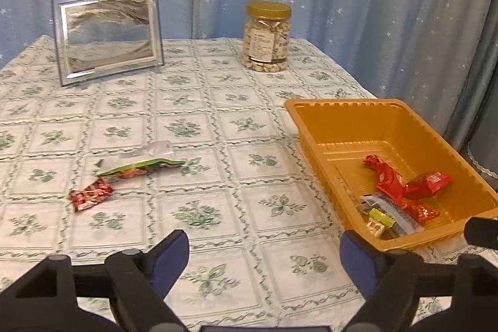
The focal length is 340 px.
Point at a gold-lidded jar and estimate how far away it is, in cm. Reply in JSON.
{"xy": [268, 27], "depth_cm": 65.8}
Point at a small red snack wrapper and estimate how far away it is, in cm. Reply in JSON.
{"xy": [98, 191], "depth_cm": 35.4}
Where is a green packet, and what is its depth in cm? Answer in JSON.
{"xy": [157, 152], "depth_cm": 42.7}
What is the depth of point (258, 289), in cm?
30.1
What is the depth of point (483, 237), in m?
0.171
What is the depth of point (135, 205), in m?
0.366
